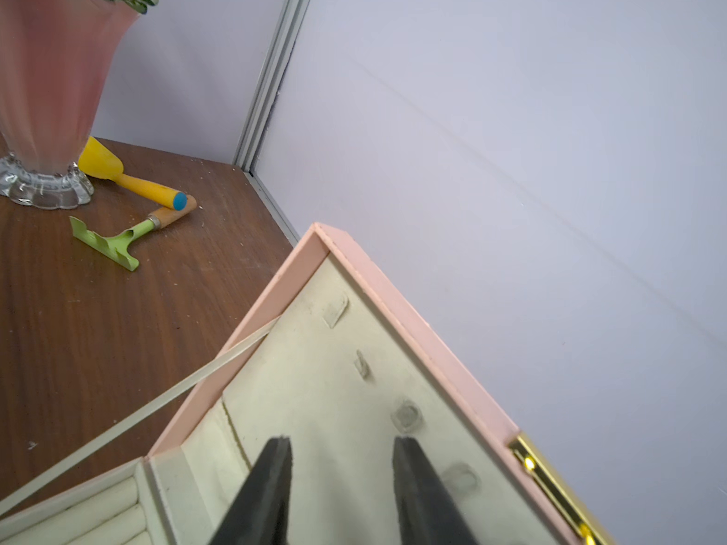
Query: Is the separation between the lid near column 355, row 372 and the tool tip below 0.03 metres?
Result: no
